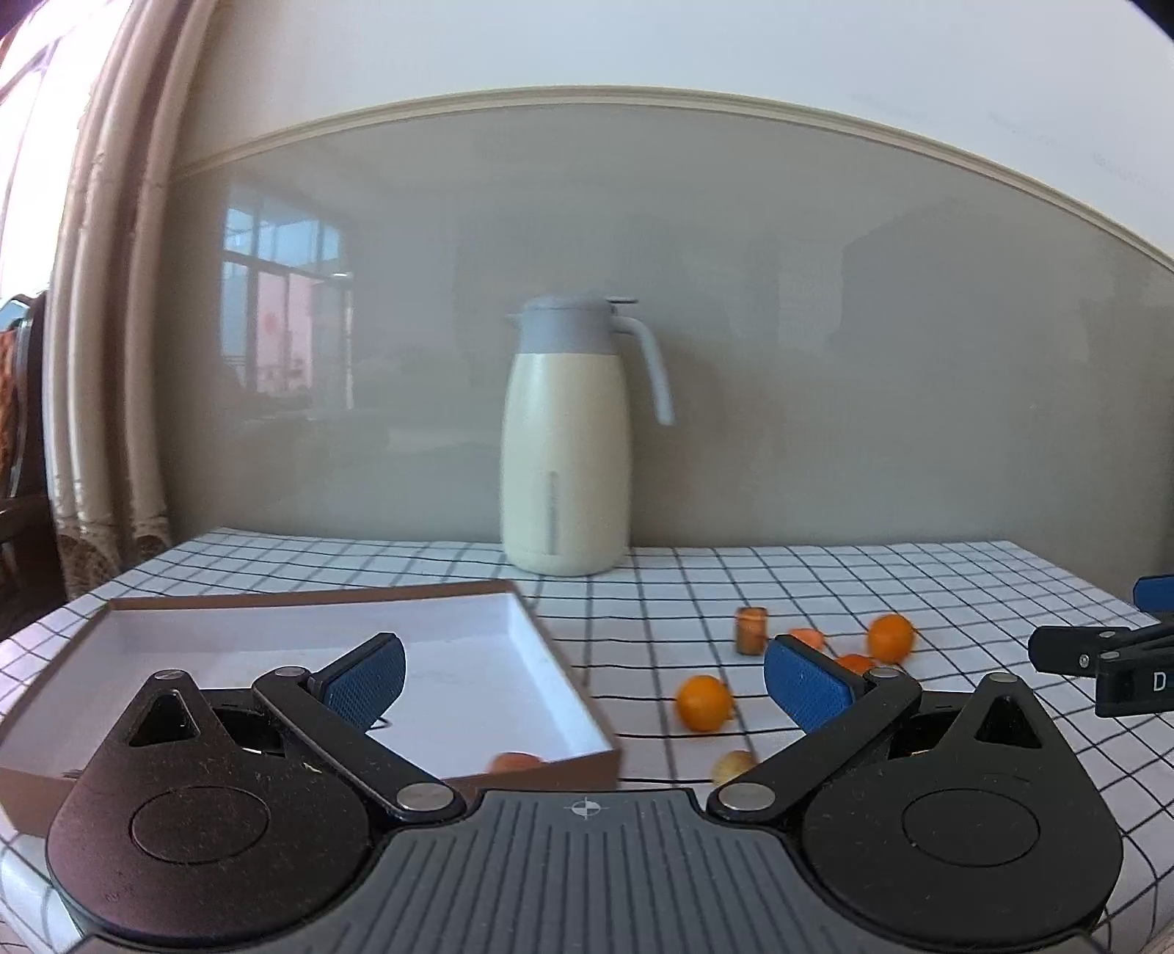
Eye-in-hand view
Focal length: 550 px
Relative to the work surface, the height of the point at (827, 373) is 209 millimetres.
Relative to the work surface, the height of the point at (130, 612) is 43 millimetres.
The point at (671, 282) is 304 millimetres above the work surface.
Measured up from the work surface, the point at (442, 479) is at 69 millimetres.
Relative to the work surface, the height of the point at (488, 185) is 427 millimetres.
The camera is 202 millimetres above the work surface.
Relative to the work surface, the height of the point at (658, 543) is 0 millimetres.
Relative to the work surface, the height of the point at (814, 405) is 169 millimetres.
